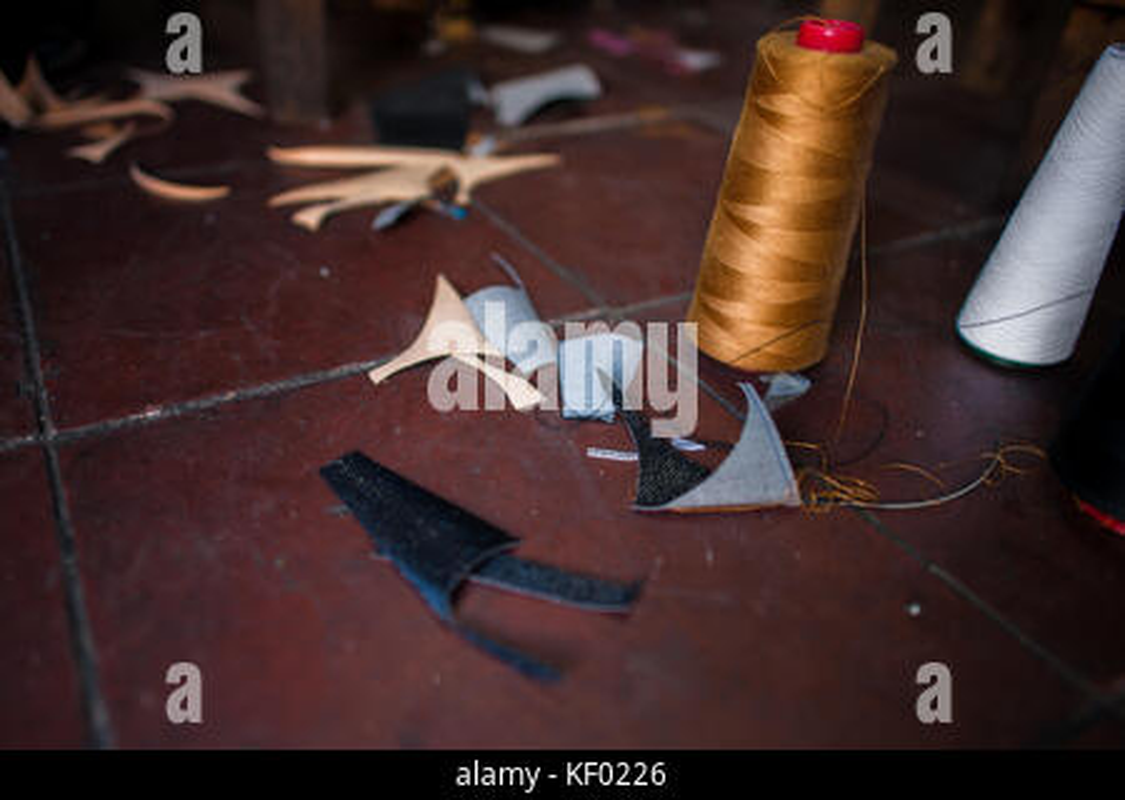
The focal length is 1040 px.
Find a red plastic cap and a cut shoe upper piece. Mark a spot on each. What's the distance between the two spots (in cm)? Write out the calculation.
Red plastic cap: at (831, 36), depth ≈ 49.3 cm
Cut shoe upper piece: at (721, 483), depth ≈ 49.1 cm
Gap across the image ≈ 21.9 cm
Depth gap = 49.3 - 49.1 = 0.2 cm
Total distance = √(gap across the image² + depth gap²) = √(21.9² + 0.2²) = 21.9 cm
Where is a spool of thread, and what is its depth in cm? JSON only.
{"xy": [791, 198], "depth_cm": 52.7}
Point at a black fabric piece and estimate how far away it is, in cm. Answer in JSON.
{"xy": [458, 553], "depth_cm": 45.8}
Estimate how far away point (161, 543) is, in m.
0.464
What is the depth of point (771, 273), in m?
0.548
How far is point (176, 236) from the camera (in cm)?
70.4
